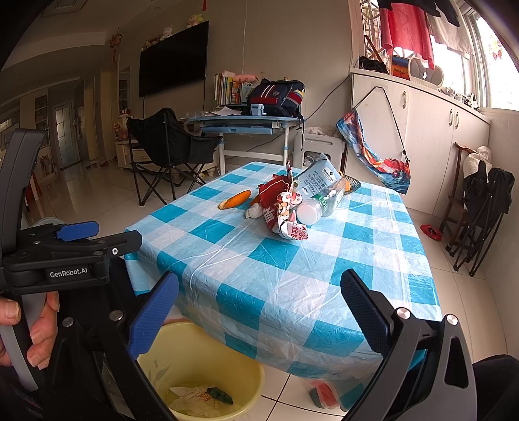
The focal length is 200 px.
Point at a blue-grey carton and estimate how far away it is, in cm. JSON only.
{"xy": [319, 178], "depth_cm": 31.7}
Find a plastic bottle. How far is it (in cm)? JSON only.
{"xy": [319, 204], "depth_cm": 31.6}
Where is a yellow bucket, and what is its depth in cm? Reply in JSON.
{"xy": [201, 366], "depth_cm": 36.6}
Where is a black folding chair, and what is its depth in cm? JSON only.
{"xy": [169, 142], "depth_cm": 98.7}
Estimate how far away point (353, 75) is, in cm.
96.8
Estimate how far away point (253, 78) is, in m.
1.413
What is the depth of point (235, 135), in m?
1.738
